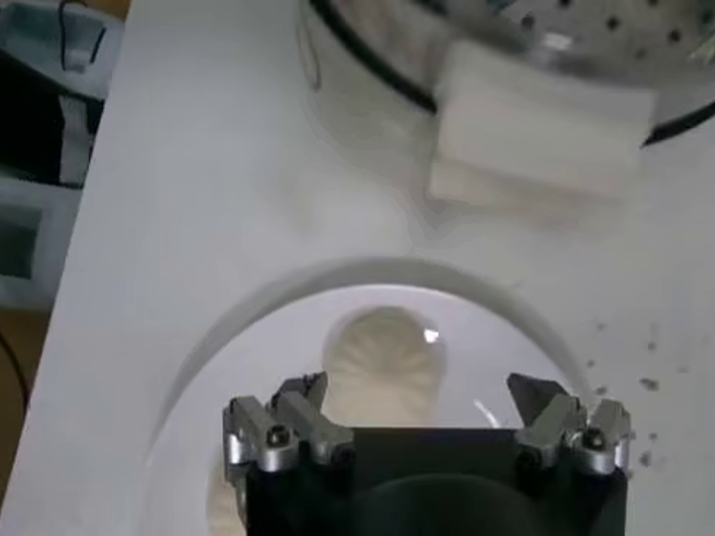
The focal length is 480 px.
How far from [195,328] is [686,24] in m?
0.36

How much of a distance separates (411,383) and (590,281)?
0.541 ft

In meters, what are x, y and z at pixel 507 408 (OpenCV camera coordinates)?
(0.111, 0.103, 0.342)

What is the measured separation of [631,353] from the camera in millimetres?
357

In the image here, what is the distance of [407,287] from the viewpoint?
334 mm

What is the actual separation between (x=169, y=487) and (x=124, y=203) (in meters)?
0.20

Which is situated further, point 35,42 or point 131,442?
point 35,42

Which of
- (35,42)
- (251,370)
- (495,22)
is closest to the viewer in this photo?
(495,22)

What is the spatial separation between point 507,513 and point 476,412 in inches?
9.01

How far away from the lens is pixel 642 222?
37.4cm

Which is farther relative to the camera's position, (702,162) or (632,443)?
(702,162)

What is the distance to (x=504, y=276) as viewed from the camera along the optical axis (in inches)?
14.33

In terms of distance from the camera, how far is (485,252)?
14.43 inches

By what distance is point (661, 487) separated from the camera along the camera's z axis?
34.1cm

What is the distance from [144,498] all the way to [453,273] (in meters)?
0.26

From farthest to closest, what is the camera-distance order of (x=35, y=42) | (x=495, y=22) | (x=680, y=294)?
(x=35, y=42) → (x=680, y=294) → (x=495, y=22)

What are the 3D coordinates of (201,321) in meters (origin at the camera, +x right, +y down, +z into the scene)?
(-0.111, 0.038, 0.353)

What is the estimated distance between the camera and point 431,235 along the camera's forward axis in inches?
14.48

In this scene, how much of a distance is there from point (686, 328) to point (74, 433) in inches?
18.17

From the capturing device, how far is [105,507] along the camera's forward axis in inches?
13.02

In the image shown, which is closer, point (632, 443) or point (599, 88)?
point (599, 88)

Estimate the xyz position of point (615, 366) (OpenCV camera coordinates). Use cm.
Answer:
(20.1, 7.7, 35.4)

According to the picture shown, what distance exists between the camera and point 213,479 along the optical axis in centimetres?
32.7
